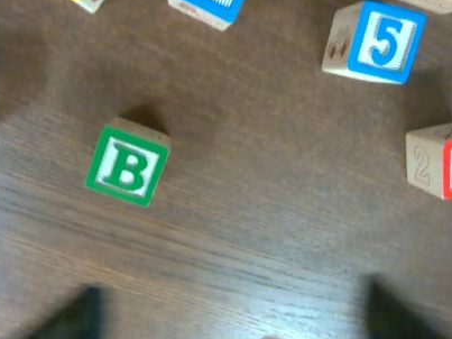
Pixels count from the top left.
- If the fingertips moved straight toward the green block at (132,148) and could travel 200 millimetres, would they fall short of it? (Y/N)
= N
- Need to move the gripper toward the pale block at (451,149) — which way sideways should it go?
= right
